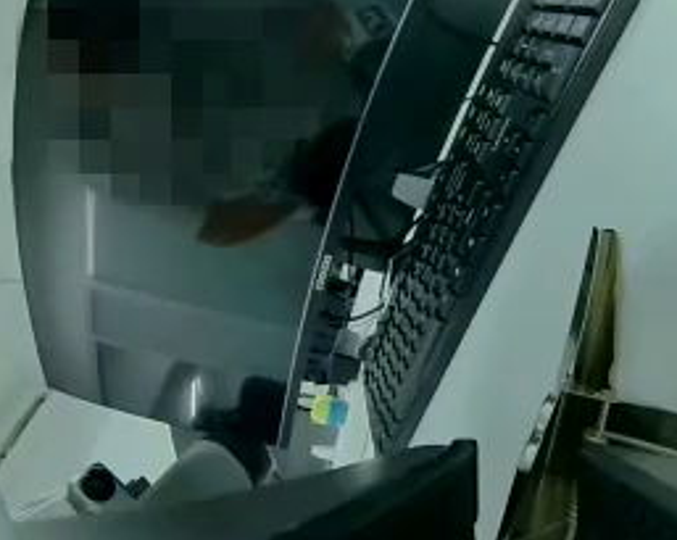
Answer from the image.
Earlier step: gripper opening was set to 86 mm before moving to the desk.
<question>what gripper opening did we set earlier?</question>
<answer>The gripper opening was set to 86 mm.</answer>
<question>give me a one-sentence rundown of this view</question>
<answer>A tilted view of a white desk with a dark-screened monitor, a black keyboard and a small yellow and blue item between them, with dark gripper parts along the bottom edge.</answer>
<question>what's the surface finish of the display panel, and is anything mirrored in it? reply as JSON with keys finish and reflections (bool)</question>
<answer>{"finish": "glossy", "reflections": true}</answer>
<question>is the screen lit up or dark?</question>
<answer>dark, just showing reflections</answer>
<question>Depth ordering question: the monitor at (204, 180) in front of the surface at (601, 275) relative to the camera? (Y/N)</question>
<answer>N</answer>
